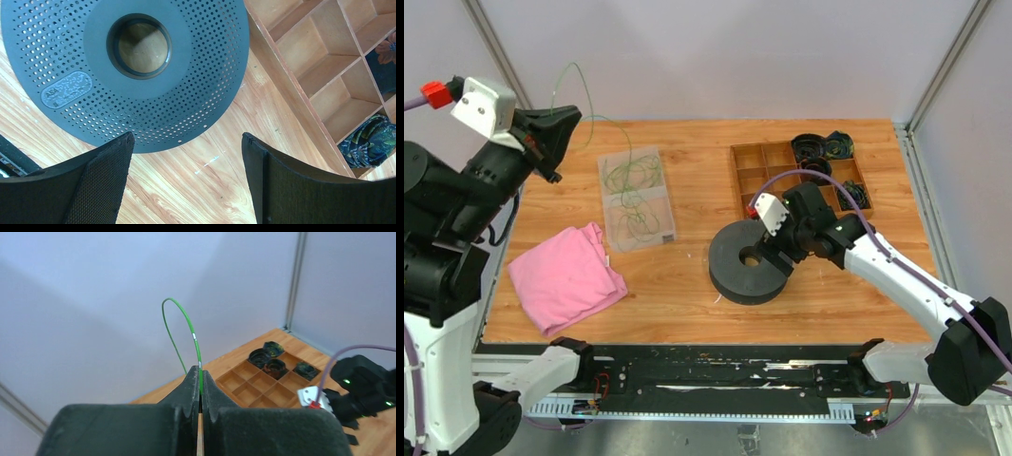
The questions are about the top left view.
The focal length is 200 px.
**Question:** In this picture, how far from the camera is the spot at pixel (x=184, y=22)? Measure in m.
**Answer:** About 0.171 metres.

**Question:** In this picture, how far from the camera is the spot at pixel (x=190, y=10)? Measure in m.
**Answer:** About 0.169 metres.

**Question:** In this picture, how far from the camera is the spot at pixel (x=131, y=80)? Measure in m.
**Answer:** About 0.177 metres.

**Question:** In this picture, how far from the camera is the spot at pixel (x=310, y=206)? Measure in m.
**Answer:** About 0.060 metres.

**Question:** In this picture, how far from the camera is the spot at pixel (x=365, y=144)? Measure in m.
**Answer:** About 0.263 metres.

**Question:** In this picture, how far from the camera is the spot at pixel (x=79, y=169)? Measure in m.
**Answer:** About 0.079 metres.

